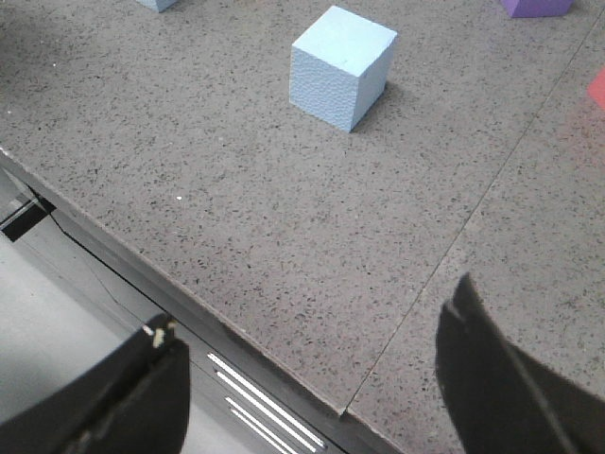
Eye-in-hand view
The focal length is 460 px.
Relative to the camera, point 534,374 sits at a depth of 8 centimetres.
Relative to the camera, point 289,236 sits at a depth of 33 centimetres.
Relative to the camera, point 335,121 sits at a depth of 38 centimetres.
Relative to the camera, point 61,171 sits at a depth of 35 centimetres.
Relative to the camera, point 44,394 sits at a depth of 105 centimetres.
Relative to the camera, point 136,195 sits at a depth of 34 centimetres.
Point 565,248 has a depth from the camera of 33 centimetres.
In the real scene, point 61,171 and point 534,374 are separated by 35 centimetres, point to point.
